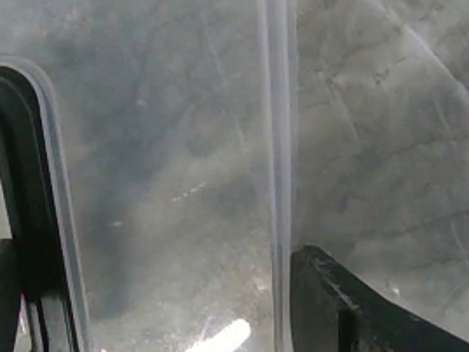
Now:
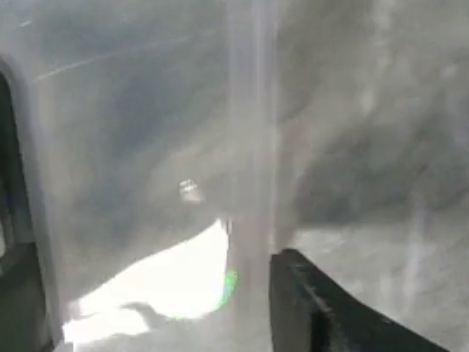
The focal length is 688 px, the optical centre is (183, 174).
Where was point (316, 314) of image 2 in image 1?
on the gripper
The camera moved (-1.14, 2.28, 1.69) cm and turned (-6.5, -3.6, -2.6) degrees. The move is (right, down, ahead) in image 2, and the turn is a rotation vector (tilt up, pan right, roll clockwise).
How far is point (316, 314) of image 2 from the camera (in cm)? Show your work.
In image 1: it moves with the camera, so can't triangulate
Estimated depth ≈ 10.0 cm
